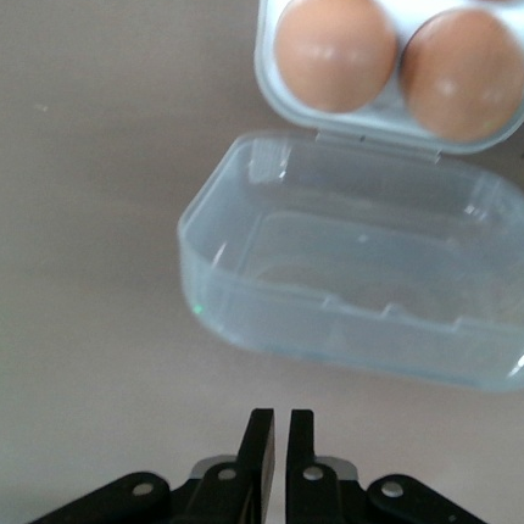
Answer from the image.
How wide do my fingers need to spread to hold the egg @ (x=335, y=38)? Roughly is fine.
43 mm
